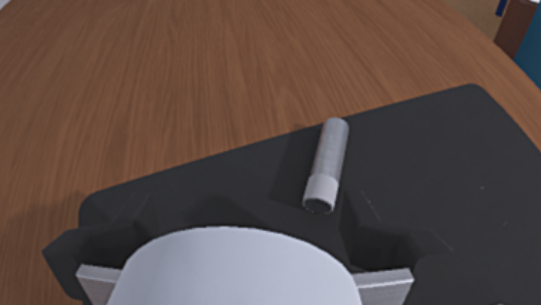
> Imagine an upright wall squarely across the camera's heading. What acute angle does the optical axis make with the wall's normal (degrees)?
52°.
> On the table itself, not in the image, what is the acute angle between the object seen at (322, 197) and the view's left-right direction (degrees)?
73°.
